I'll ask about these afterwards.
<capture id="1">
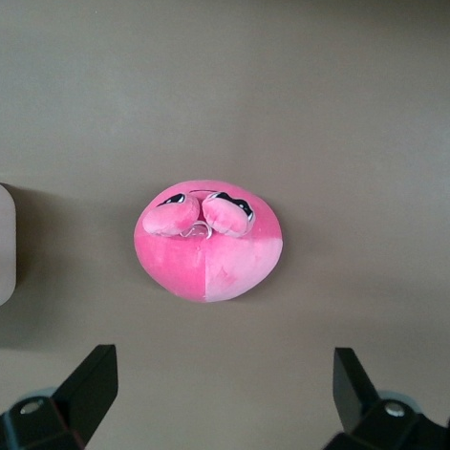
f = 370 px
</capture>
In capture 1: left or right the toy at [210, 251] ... left
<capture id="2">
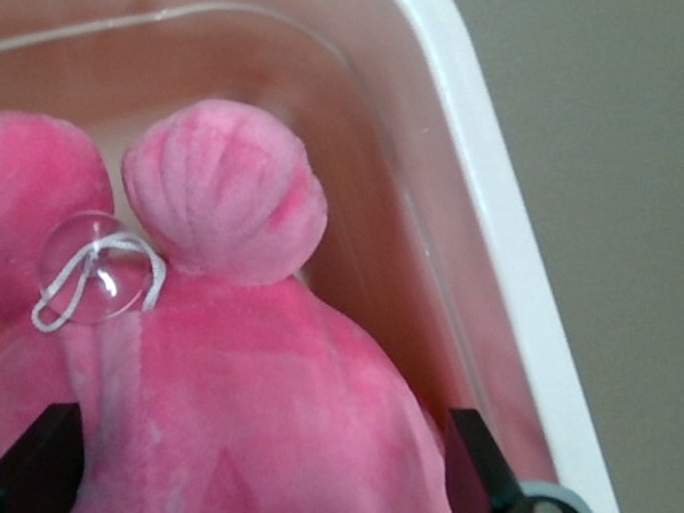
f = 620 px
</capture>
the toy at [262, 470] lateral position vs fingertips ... left: 1 mm
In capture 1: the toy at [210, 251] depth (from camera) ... 417 mm
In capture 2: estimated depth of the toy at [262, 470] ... 145 mm
